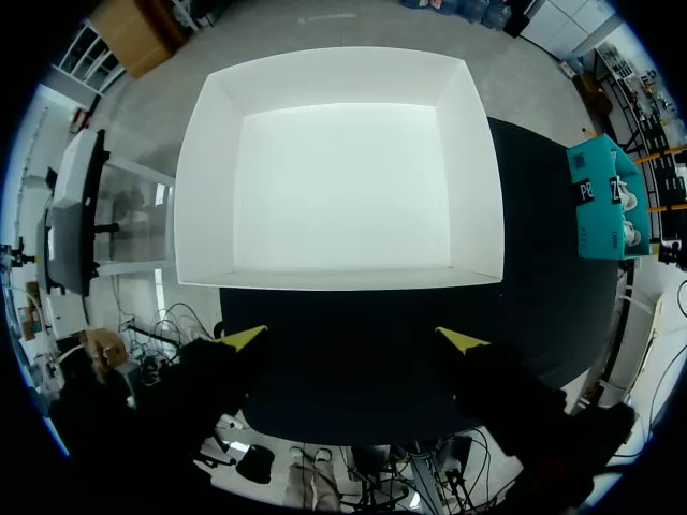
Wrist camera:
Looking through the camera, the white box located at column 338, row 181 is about 34.6 cm away.
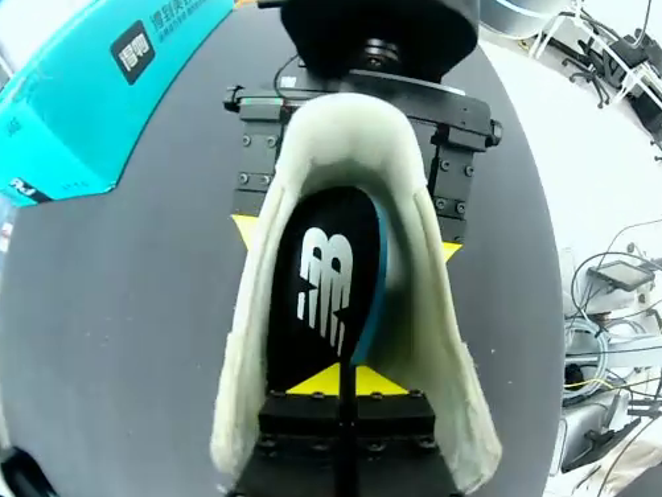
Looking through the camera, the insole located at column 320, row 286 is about 12.0 cm away.
